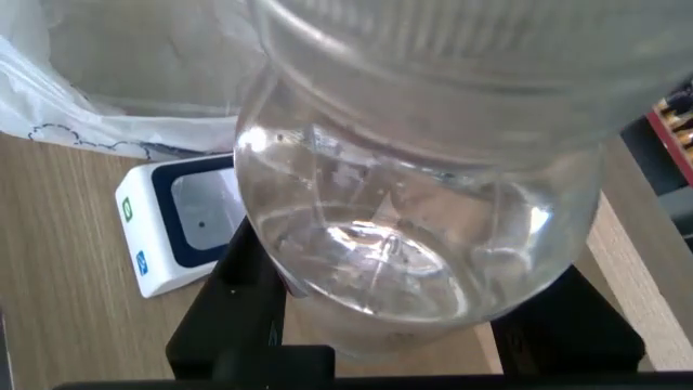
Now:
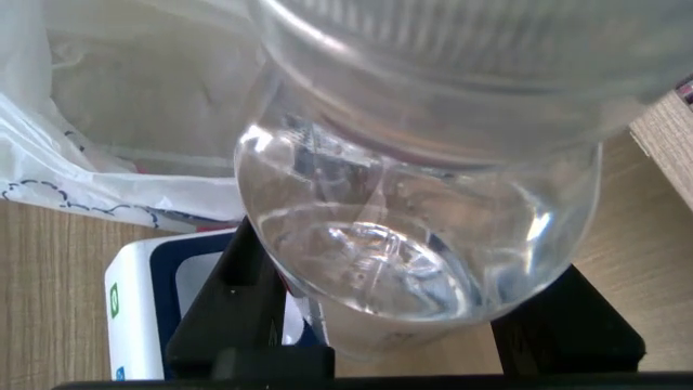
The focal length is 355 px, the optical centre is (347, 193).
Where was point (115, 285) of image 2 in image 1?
[126, 198]
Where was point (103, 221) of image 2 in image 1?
[106, 155]
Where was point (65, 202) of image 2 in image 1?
[78, 140]
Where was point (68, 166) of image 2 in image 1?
[80, 111]
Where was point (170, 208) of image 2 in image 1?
[160, 142]
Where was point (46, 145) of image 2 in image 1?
[61, 95]
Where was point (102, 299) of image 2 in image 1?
[116, 212]
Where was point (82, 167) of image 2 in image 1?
[92, 112]
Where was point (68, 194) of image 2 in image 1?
[79, 134]
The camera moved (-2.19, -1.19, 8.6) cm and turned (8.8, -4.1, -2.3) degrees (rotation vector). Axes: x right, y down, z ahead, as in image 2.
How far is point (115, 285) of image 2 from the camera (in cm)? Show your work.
Same point in image 1: (126, 198)
Lens distortion: small
Corrected for the turn = (126, 198) rotated by (-8.8, 4.1, 2.3) degrees = (156, 244)
Parallax in x = 156 - 115 = 41 px
Pixels from centre = 156 - 347 = -191 px
Depth = (focal length * move right - pixels from centre * move ahead) / parallax = (355 * (-2.19) - (-191) * 8.6) / 41 = (-777.45 - (-1642.6)) / 41 = 865.15 / 41 = 21.1 cm
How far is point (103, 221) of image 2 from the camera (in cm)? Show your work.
Same point in image 1: (106, 155)
Lens distortion: small
Corrected for the turn = (106, 155) rotated by (-8.8, 4.1, 2.3) degrees = (143, 201)
Parallax in x = 143 - 103 = 40 px
Pixels from centre = 143 - 347 = -204 px
Depth = (focal length * move right - pixels from centre * move ahead) / parallax = (355 * (-2.19) - (-204) * 8.6) / 40 = (-777.45 - (-1754.4)) / 40 = 976.95 / 40 = 24.4 cm
